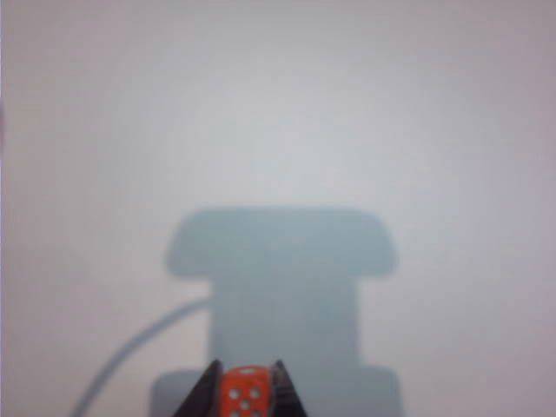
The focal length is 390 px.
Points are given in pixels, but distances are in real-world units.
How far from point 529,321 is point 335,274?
0.077 metres

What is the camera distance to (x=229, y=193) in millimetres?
156

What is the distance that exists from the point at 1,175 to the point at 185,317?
0.089 metres

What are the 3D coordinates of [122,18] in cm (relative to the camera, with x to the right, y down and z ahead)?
(-6.9, -8.0, 16.9)

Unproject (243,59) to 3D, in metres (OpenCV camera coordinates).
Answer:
(-0.017, -0.063, 0.169)

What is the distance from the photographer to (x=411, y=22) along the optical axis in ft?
0.589

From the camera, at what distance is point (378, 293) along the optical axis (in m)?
0.151

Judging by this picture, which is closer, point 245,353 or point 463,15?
point 245,353

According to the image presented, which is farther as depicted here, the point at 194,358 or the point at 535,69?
the point at 535,69

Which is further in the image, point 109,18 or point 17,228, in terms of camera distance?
point 109,18

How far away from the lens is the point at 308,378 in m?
0.142

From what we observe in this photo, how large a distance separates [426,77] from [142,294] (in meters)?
0.147

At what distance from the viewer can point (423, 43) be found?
17.7 centimetres

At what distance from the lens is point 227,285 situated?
14.8 cm

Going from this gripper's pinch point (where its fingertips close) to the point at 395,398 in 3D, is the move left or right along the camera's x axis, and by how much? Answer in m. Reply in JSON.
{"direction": "right", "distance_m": 0.049}

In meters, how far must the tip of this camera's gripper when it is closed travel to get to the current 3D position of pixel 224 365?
0.051

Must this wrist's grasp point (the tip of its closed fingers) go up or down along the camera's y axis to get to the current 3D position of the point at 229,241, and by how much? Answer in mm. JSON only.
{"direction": "up", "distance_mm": 24}

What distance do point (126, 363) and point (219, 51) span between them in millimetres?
128

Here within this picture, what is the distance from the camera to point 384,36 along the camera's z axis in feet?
0.580

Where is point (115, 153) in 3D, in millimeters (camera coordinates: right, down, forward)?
(-66, -21, 156)

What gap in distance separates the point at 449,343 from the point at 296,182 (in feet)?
0.276

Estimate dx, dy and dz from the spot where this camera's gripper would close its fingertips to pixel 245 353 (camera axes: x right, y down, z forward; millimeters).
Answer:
(-5, 16, 47)

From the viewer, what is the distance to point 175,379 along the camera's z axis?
0.140 m

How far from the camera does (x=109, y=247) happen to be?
148mm

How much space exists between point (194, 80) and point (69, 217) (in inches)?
2.88
